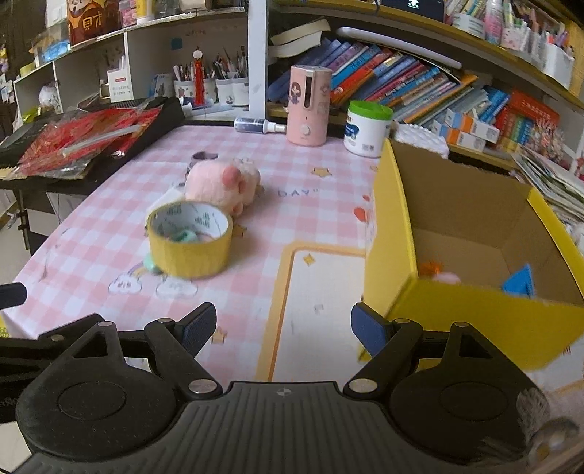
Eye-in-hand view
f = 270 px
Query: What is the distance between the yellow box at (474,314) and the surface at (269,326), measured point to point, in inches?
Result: 7.0 in
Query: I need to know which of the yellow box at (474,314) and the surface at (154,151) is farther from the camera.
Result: the surface at (154,151)
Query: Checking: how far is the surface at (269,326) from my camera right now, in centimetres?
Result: 24.9 cm
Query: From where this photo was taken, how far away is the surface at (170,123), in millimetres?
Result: 611 mm
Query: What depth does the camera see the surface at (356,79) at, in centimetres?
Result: 57.1 cm
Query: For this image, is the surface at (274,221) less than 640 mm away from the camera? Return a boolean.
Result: true
